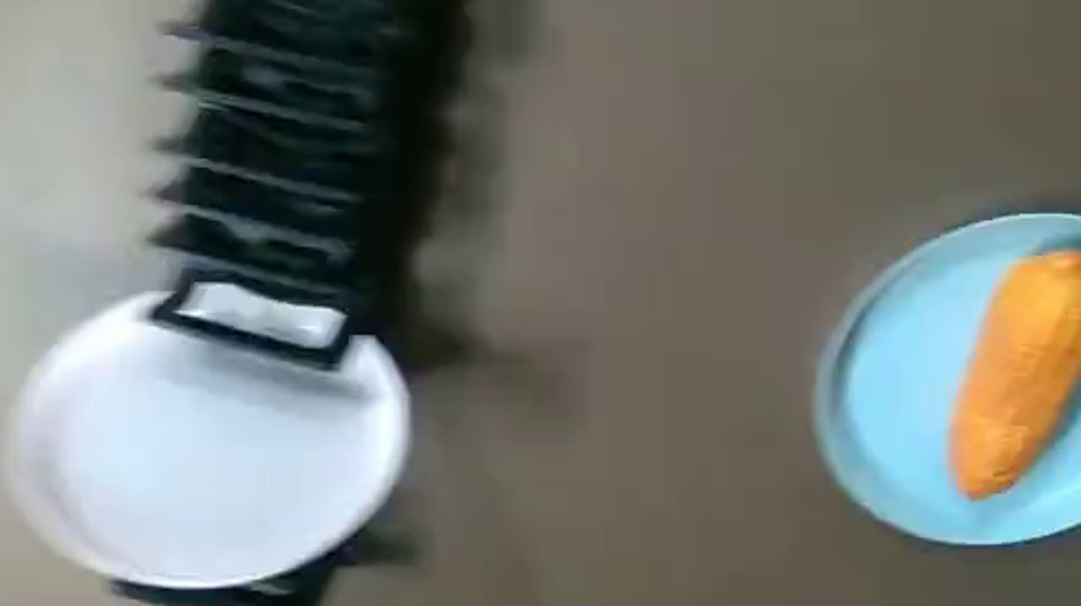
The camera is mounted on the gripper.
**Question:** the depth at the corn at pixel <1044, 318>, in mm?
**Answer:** ~399 mm.

